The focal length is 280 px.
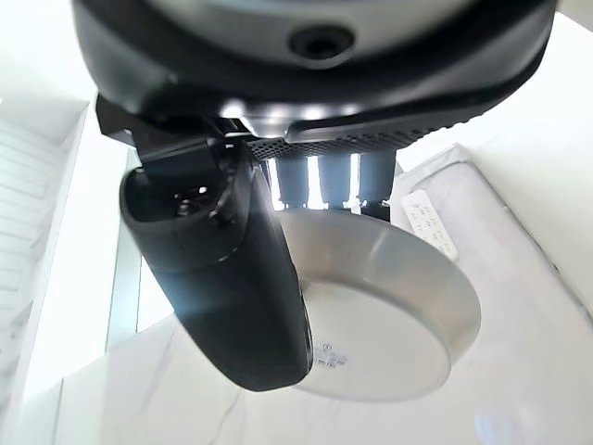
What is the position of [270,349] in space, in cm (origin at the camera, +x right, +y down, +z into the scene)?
(-0.6, 2.9, 7.1)

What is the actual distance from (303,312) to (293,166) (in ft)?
0.24

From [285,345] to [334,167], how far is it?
3.29 inches

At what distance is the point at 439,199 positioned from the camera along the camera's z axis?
713 mm

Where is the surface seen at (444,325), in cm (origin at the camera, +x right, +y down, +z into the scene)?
(7.4, 4.6, 14.0)

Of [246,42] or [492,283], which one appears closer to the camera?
[246,42]

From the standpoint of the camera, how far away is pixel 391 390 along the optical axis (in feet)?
0.60

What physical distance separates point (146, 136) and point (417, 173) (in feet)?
2.67

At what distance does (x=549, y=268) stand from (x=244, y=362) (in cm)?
70.0

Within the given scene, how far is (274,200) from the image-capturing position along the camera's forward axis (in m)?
0.14

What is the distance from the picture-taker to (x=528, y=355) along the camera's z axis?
0.53 meters

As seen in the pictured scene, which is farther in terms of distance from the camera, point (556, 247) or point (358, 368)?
point (556, 247)

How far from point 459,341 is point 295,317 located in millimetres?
121

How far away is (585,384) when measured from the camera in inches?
18.75

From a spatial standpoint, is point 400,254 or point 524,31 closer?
point 524,31

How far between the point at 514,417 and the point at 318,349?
1.948 ft

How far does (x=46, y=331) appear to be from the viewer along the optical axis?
126.6 centimetres

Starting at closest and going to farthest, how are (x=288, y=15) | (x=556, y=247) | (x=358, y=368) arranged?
(x=288, y=15) < (x=358, y=368) < (x=556, y=247)

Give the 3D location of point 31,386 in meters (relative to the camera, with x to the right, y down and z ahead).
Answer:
(-1.094, 0.632, 1.143)

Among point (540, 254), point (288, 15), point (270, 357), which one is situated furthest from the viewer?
point (540, 254)

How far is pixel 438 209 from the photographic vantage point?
707mm

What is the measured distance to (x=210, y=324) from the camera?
0.210ft

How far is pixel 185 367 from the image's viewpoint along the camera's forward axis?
897 mm
